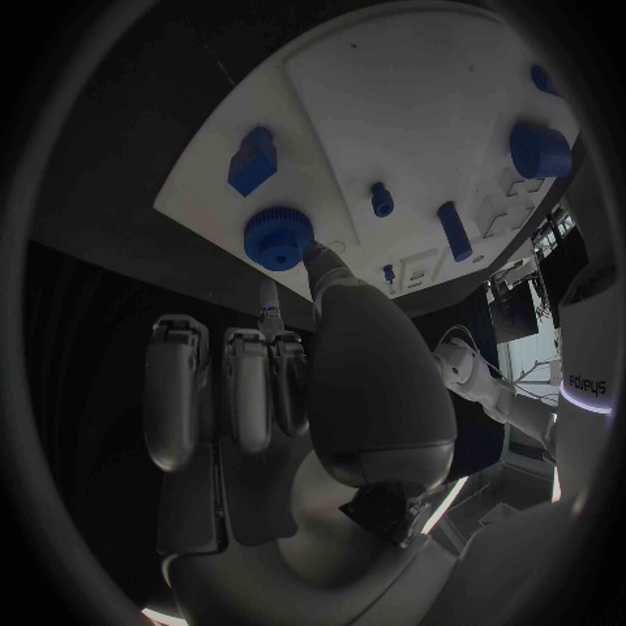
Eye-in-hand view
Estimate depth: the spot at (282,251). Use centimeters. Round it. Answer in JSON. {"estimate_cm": 13}
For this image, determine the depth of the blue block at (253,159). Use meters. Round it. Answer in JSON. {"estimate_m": 0.06}
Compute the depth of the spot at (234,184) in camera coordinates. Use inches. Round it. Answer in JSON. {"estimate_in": 3}
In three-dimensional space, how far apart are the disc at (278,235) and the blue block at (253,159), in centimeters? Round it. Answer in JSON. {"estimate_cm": 6}
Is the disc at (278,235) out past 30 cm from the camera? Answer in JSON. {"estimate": false}
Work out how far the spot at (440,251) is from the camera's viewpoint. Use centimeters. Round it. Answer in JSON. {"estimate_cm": 20}
